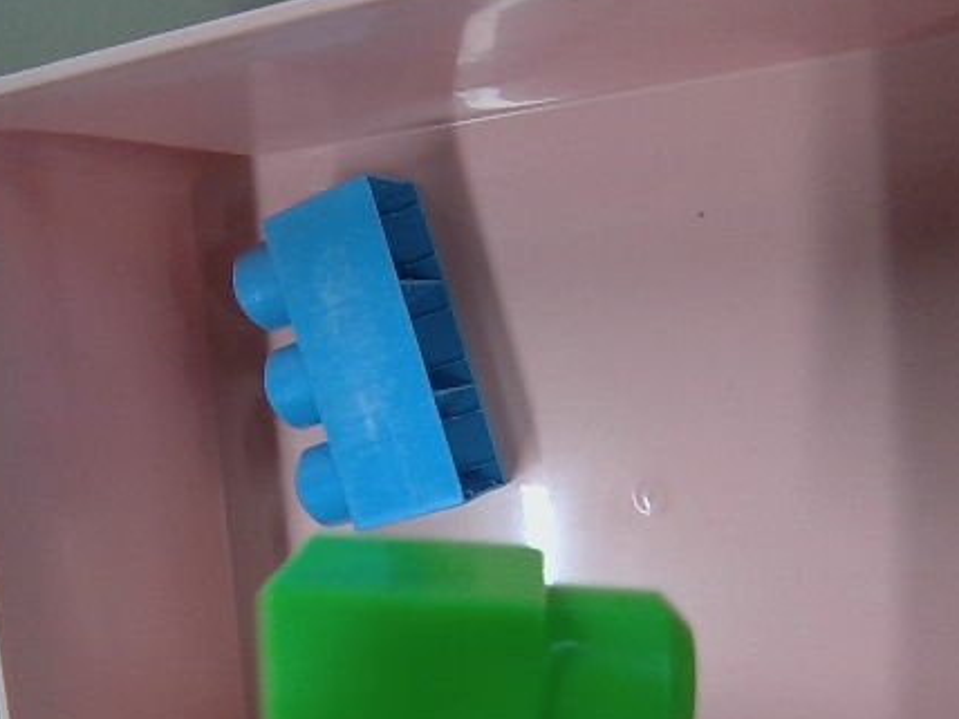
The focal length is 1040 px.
If a gradient fades the image to black at its bottom edge, which of the blue block at (346, 269) or the green block at (420, 657) would be dimmed more?

The green block.

Would the green block at (420, 657) need a longer hook than the blue block at (346, 269) to pull it in to the camera?

No.

